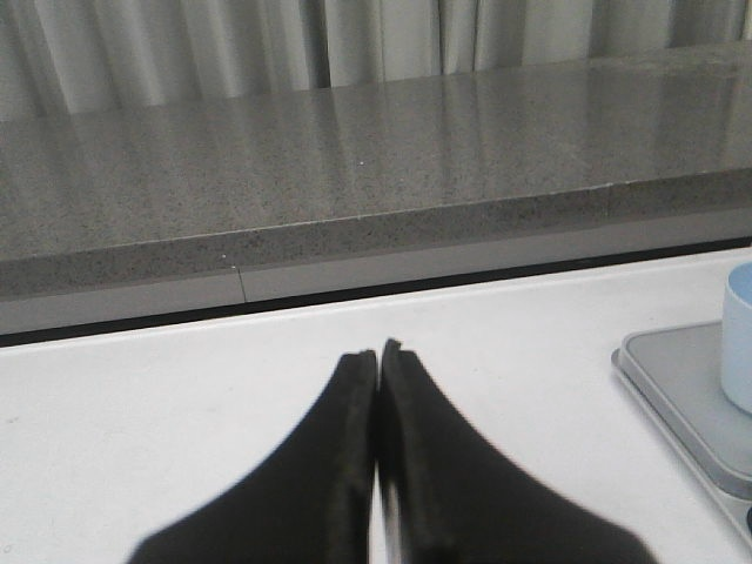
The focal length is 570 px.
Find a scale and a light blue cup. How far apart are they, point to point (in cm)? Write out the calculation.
Scale: pixel (670, 367), depth ≈ 40.7 cm
Light blue cup: pixel (734, 363), depth ≈ 35.5 cm
Difference across the image ≈ 1.8 cm
Depth difference = 40.7 - 35.5 = 5.2 cm
Total distance = √(difference across the image² + depth difference²) = √(1.8² + 5.2²) = 5.5 cm
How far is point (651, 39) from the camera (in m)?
1.14
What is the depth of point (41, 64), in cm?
106.6
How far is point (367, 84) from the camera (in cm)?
109.5
